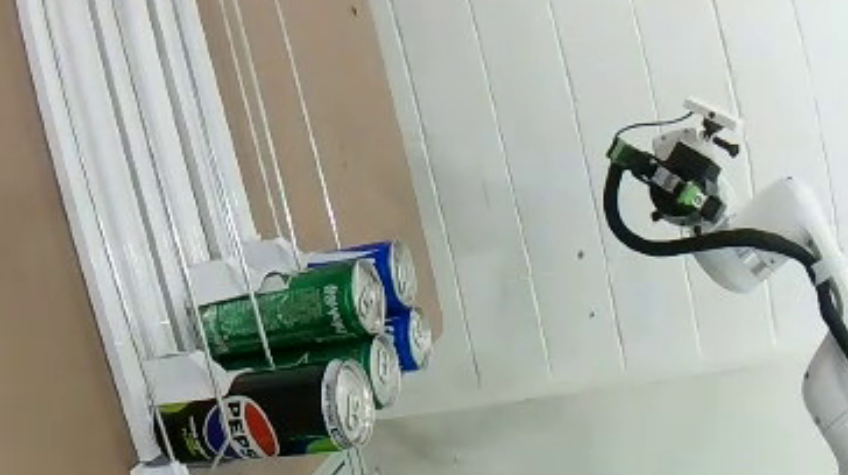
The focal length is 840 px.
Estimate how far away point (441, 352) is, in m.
2.213
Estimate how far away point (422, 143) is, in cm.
207.8
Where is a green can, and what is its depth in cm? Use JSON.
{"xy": [327, 303], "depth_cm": 54.3}
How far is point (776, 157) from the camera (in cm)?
176.1
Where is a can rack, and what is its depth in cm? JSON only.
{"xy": [129, 75], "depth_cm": 56.3}
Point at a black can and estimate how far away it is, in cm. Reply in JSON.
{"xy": [311, 408], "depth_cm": 48.5}
